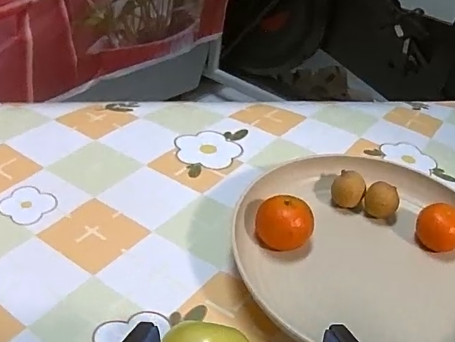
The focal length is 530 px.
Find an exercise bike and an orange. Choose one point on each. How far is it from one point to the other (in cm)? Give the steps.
Exercise bike: pixel (286, 9), depth ~ 130.7 cm
Orange: pixel (282, 222), depth ~ 32.8 cm
Offset in the image plane ~ 54.1 cm
Depth offset = 130.7 - 32.8 = 97.9 cm
Straight-line distance = sqrt(offset in the image plane**2 + depth offset**2) = sqrt(54.1**2 + 97.9**2) = 111.9 cm
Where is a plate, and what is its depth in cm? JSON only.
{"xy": [446, 308], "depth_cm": 32.1}
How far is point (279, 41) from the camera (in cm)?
137.1
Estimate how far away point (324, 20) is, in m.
1.272
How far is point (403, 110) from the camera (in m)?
0.541
